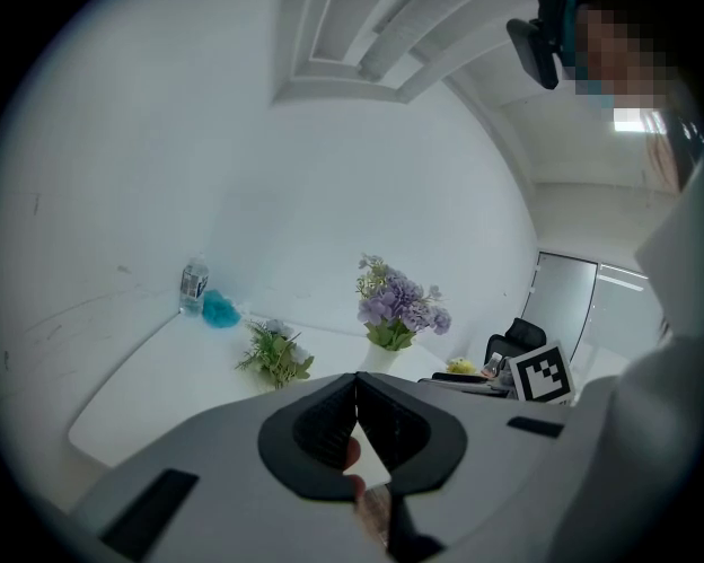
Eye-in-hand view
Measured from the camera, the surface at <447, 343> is 45.7 inches away.
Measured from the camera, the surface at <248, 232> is 21.9 inches away.
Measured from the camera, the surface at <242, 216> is 20.9 inches away.
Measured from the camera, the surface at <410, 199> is 30.3 inches away.
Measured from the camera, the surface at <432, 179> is 31.3 inches away.
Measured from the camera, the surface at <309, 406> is 2.4 inches away.
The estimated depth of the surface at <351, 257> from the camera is 28.5 inches.
